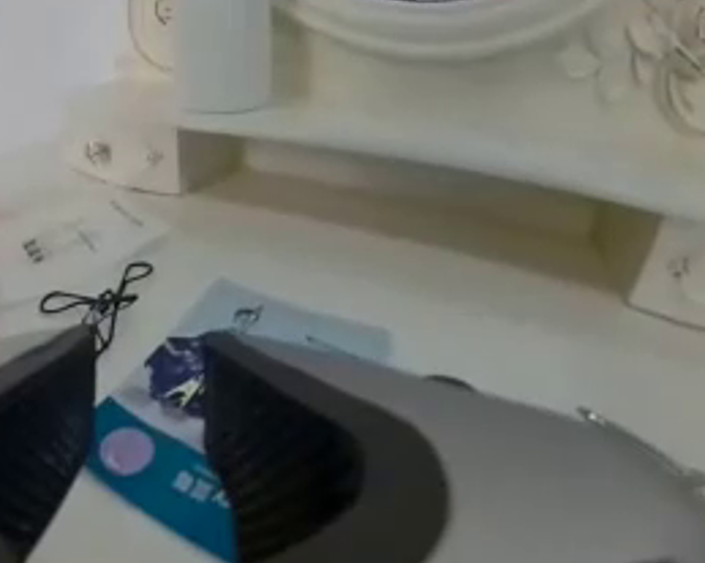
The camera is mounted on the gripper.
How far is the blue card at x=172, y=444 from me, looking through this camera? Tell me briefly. The depth is 18.2 centimetres.
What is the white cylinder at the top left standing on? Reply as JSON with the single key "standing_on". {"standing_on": "the raised white shelf"}
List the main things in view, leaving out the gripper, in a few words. white table with raised shelf, white cylinder, black cord, blue packet, white printed paper or packet
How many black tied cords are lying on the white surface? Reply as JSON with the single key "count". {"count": 1}
